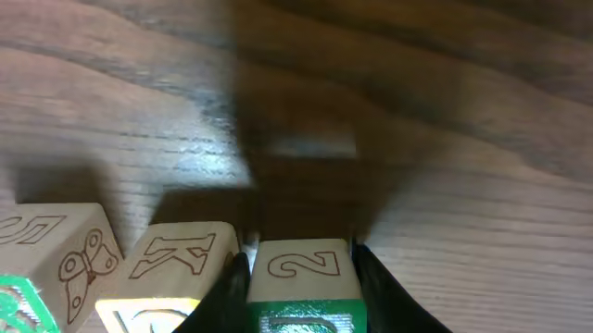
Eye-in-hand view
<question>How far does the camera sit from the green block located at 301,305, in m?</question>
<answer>approximately 0.073 metres</answer>
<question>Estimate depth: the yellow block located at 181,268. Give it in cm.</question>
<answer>approximately 7.8 centimetres</answer>
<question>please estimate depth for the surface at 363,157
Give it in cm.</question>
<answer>approximately 8.7 centimetres</answer>
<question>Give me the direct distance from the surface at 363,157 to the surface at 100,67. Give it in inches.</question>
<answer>approximately 2.9 inches</answer>
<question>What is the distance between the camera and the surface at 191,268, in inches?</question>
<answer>approximately 3.1 inches</answer>
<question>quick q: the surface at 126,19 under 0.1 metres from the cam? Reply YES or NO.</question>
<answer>YES</answer>
